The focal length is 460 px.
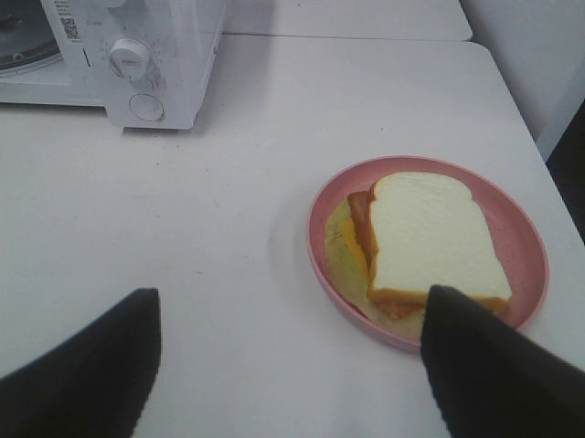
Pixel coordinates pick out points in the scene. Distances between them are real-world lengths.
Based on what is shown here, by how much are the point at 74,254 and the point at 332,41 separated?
48.7 centimetres

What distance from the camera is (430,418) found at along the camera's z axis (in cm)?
33.3

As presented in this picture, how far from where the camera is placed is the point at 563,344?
0.375 m

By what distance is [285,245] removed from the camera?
1.435 ft

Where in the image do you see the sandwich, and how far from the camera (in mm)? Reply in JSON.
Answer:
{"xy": [430, 242], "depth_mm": 381}

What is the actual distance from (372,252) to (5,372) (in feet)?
0.987

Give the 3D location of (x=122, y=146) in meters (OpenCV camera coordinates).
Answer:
(-0.196, -0.063, 0.532)

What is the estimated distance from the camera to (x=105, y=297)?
0.397 m

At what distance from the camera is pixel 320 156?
52.8 centimetres

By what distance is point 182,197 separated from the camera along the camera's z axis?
1.572ft

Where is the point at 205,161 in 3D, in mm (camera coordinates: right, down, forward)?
(-99, -44, 517)

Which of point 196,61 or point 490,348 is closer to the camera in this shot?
point 490,348

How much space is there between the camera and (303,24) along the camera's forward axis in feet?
2.435

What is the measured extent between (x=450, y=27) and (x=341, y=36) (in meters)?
0.180

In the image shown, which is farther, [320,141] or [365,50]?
[365,50]

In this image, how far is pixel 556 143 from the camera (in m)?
0.598

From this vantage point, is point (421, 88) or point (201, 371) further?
point (421, 88)

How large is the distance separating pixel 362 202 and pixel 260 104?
0.776ft

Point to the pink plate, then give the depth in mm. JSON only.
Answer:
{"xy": [526, 242], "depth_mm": 415}
